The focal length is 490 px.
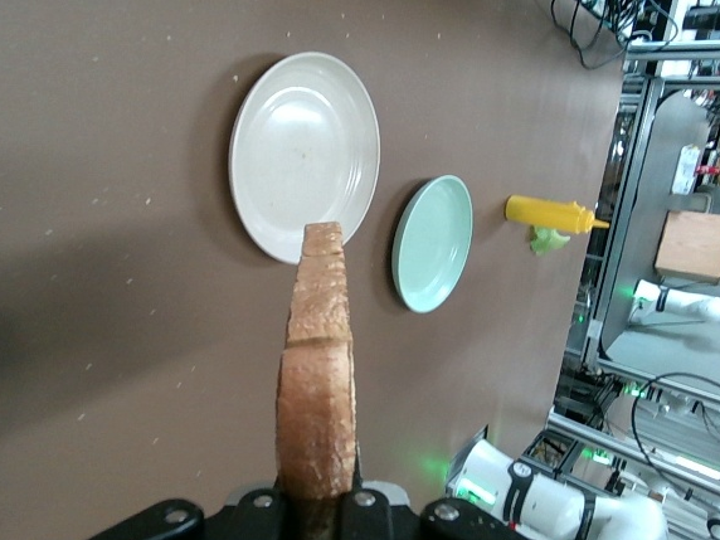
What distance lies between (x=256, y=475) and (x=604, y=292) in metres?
2.116

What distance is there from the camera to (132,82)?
1.153 ft

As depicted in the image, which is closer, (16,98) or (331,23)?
(16,98)

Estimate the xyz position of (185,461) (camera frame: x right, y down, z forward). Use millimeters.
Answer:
(-171, 188, 470)

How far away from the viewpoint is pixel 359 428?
2.343 feet

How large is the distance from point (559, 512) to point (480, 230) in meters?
0.592

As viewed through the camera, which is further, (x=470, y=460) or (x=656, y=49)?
(x=656, y=49)

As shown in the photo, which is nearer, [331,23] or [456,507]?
[456,507]

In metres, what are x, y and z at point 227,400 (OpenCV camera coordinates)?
(-0.136, 0.134, 0.494)

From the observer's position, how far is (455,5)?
2.148 ft

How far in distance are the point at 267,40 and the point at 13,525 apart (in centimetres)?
43.9

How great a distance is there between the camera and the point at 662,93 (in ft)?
6.347

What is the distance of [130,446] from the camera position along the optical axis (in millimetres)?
417

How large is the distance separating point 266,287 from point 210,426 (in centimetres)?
15.0

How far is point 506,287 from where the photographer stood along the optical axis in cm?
106.7

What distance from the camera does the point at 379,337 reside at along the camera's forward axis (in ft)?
2.300

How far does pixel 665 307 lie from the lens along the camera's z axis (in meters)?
2.687

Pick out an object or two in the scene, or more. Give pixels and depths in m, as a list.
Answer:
- slice (319, 385): 0.118 m
- beige plate (303, 156): 0.491 m
